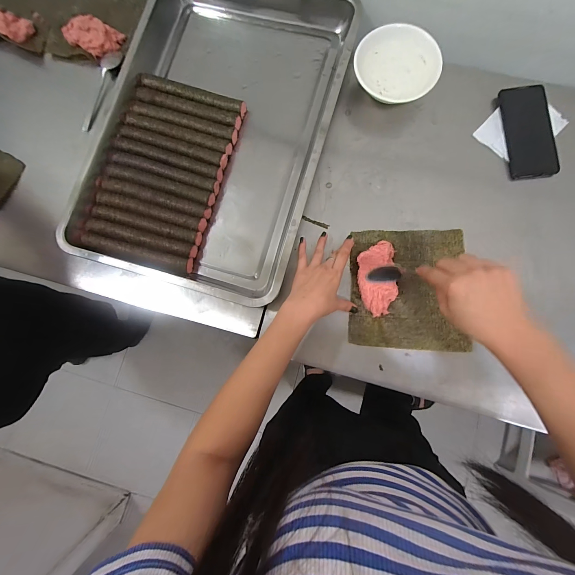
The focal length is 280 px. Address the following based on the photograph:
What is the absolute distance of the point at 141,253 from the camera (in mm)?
466

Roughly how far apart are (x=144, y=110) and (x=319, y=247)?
403 mm

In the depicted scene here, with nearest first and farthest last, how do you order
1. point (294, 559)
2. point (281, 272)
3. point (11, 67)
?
point (294, 559)
point (281, 272)
point (11, 67)

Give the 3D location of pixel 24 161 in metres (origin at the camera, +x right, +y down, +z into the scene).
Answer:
(-0.493, -0.236, 0.517)

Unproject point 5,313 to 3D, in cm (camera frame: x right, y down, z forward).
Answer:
(-68.7, 6.4, 67.0)

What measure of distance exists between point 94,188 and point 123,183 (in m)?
0.050

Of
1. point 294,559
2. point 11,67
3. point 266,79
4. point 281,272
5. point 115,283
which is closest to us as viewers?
point 294,559

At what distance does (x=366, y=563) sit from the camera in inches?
5.70

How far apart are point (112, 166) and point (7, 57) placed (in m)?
0.425

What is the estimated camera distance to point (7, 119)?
2.030 ft

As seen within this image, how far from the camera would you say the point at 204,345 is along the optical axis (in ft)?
4.807

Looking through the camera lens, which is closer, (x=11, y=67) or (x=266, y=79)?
(x=266, y=79)

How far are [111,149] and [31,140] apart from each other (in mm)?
251

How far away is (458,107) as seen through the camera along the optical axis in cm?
50.7

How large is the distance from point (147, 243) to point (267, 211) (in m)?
0.213

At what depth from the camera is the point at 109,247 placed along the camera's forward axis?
464mm

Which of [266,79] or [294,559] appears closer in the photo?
[294,559]

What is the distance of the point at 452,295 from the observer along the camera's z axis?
0.302 meters

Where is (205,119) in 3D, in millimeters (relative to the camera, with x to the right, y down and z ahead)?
(-146, -300, 493)

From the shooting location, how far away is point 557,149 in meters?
0.478

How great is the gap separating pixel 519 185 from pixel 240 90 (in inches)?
21.10

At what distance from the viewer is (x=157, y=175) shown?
0.481m

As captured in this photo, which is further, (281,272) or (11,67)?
(11,67)
